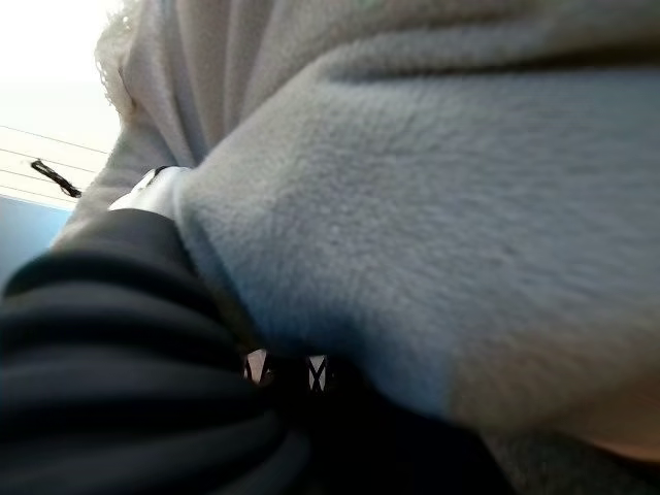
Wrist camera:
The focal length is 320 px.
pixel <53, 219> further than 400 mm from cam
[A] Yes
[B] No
A
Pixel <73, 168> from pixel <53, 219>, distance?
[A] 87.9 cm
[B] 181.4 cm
A
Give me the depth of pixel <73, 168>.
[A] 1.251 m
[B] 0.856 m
A
